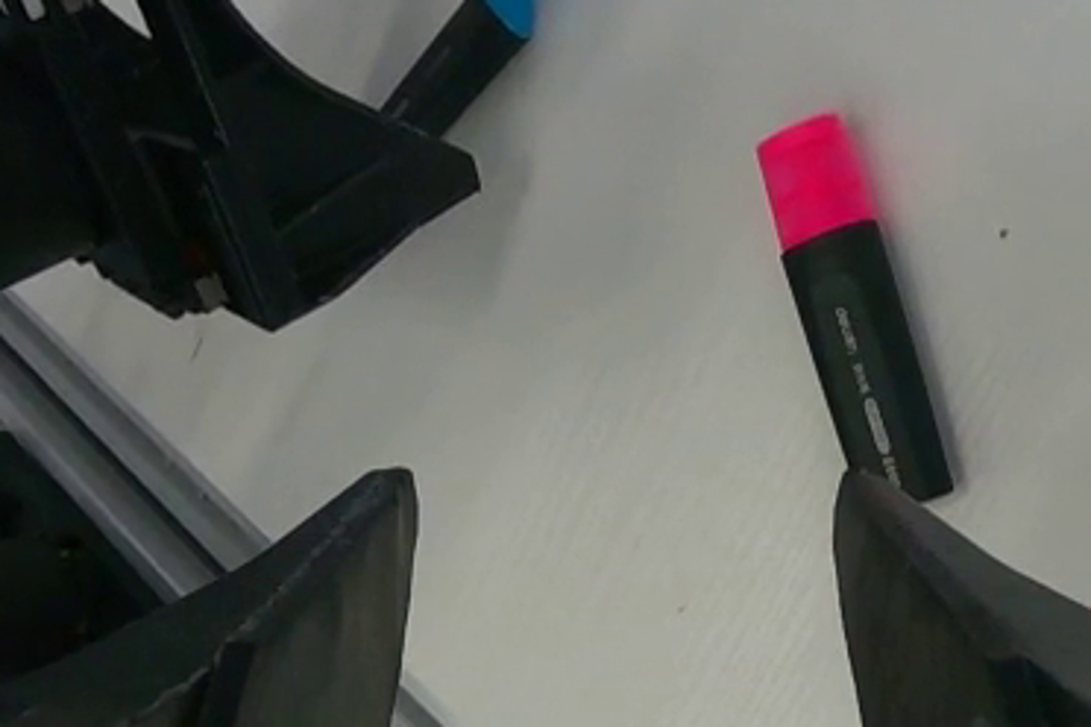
open gripper how much for the bright pink pen cap? Roughly is fine. -> 25 mm
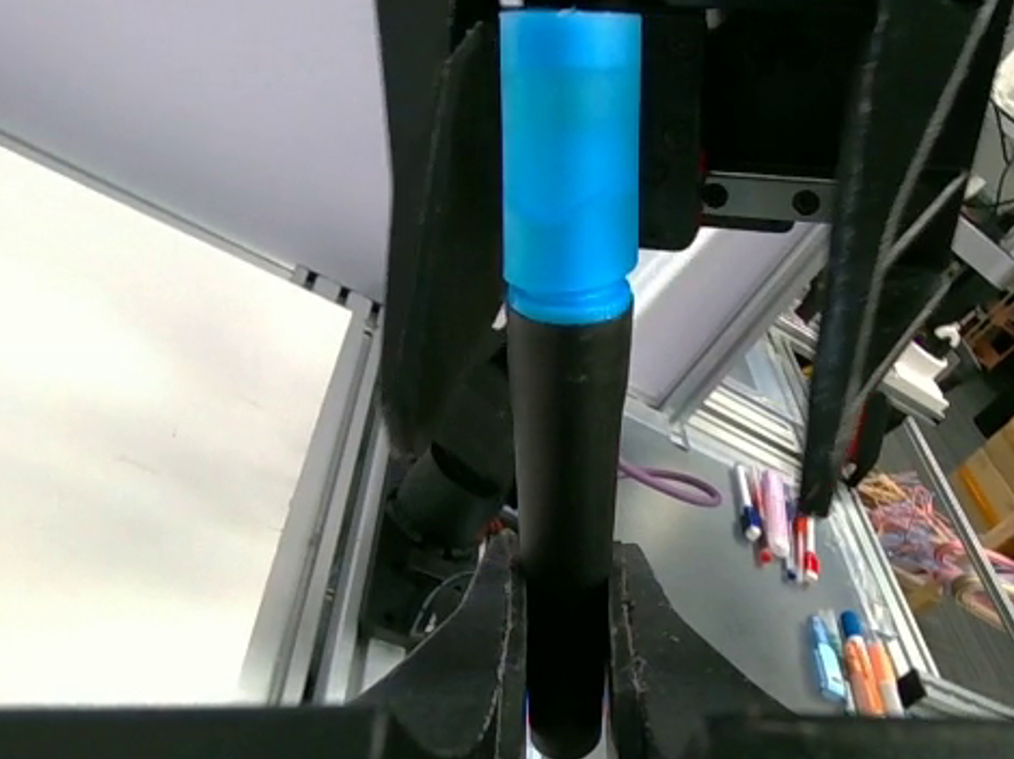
open gripper how much for the blue cap at (570,61)? Roughly is fine. -> 16 mm
